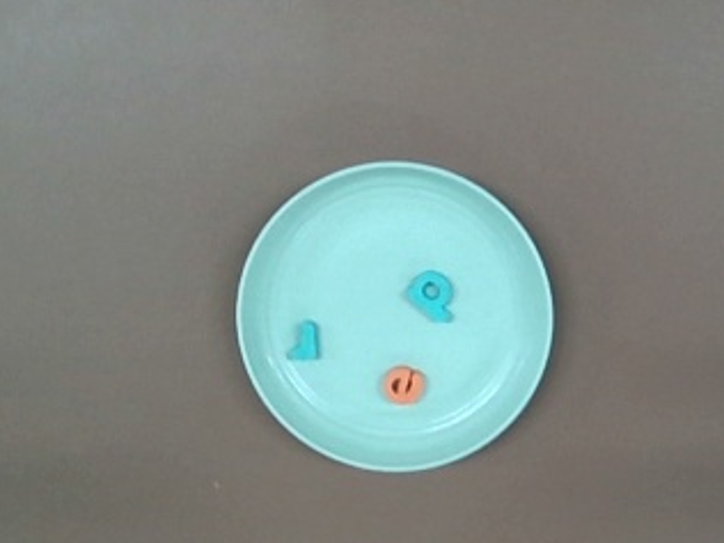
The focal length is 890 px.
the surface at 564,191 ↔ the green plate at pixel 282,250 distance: 18.3 cm.
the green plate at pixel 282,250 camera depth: 57.4 cm.
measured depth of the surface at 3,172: 60.0 cm.
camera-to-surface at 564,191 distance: 55.8 cm.
